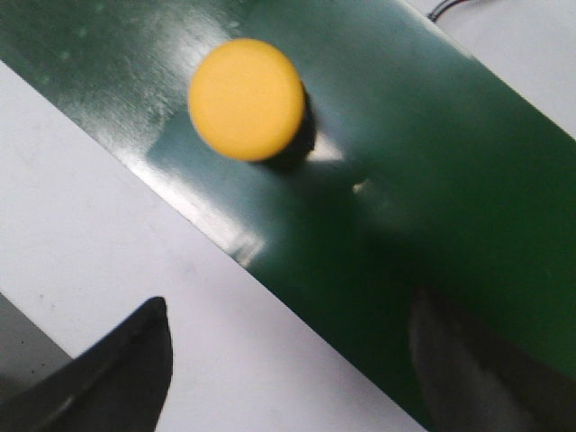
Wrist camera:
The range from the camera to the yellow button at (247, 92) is 12 cm.
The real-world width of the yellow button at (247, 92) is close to 3 cm.
